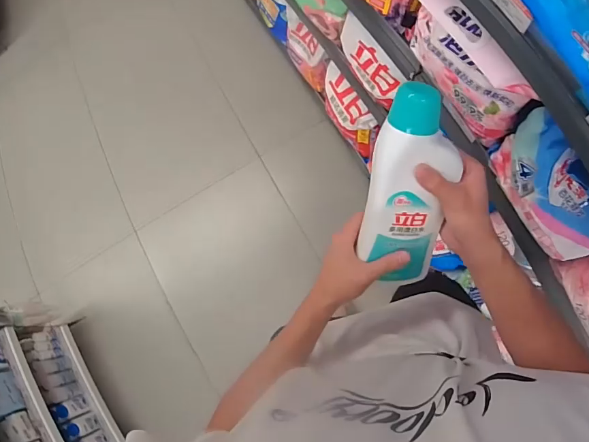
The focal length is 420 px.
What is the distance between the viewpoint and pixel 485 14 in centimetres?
46.7

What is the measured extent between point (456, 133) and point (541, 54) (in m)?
0.375

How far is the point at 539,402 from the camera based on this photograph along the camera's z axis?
0.776ft

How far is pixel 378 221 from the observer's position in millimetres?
433

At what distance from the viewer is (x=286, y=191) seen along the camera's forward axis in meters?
1.744

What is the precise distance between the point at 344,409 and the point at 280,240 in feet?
4.438

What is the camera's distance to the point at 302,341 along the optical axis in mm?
490

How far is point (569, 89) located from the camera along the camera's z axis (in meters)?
0.417

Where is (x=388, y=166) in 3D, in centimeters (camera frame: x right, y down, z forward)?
(9.0, -5.2, 39.3)

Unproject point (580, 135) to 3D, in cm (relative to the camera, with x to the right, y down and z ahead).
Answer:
(35.9, -10.2, 42.9)

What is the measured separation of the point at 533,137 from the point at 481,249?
0.301m

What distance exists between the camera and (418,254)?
0.472m

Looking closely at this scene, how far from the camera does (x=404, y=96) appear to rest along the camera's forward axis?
0.366 meters

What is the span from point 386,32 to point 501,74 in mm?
358

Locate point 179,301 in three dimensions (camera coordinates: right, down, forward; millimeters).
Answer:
(-472, 332, 1654)

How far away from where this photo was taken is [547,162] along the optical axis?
56.0 centimetres
